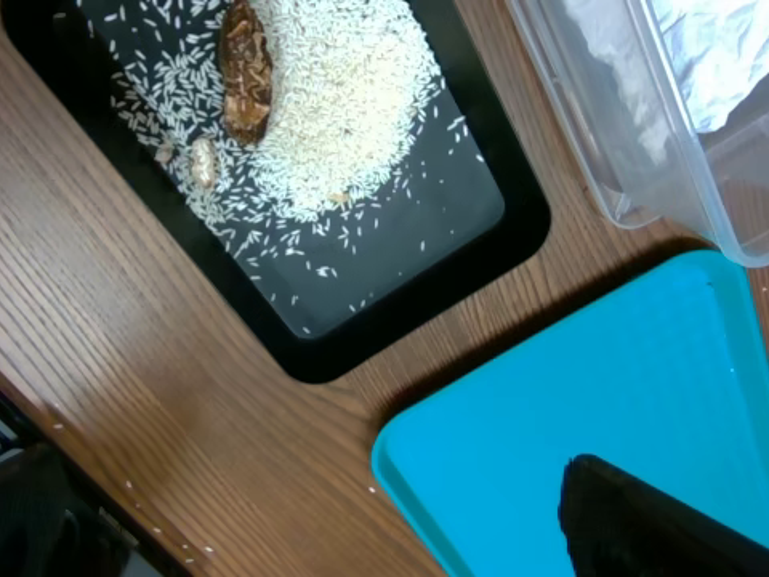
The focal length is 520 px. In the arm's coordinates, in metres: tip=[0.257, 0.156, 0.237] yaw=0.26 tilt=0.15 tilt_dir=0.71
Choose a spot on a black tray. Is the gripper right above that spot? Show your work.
Black tray: at (479, 221)
Going straight down, the gripper lands at: (263, 194)
Offset right in the image ≈ 0.140 m
Offset up in the image ≈ -0.020 m
Image right, in the arm's axes = (cos(yaw), sin(yaw)) = (cos(0.26), sin(0.26)) = (0.966, 0.257)
Image up, in the arm's axes = (-sin(yaw), cos(yaw)) = (-0.257, 0.966)
Move = offset right * image right + offset up * image up = 0.140 * (0.966, 0.257) + (-0.020) * (-0.257, 0.966) = (0.140, 0.017) m
Target = tip + move = (0.257, 0.156) + (0.140, 0.017) = (0.397, 0.173) m
Distance to move = sqrt(0.140^2 + 0.017^2) = 0.141 m
Lined up (within 0.02 m)? 0.141 >= 0.02, so no
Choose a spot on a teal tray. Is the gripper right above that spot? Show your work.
Teal tray: at (636, 387)
Going straight down, the gripper lands at: (263, 194)
Offset right in the image ≈ 0.291 m
Offset up in the image ≈ -0.157 m
Image right, in the arm's axes = (cos(yaw), sin(yaw)) = (cos(0.26), sin(0.26)) = (0.966, 0.257)
Image up, in the arm's axes = (-sin(yaw), cos(yaw)) = (-0.257, 0.966)
Move = offset right * image right + offset up * image up = 0.291 * (0.966, 0.257) + (-0.157) * (-0.257, 0.966) = (0.321, -0.077) m
Target = tip + move = (0.257, 0.156) + (0.321, -0.077) = (0.578, 0.079) m
Distance to move = sqrt(0.321^2 + (-0.077)^2) = 0.330 m
Lined up (within 0.02 m)? 0.330 >= 0.02, so no
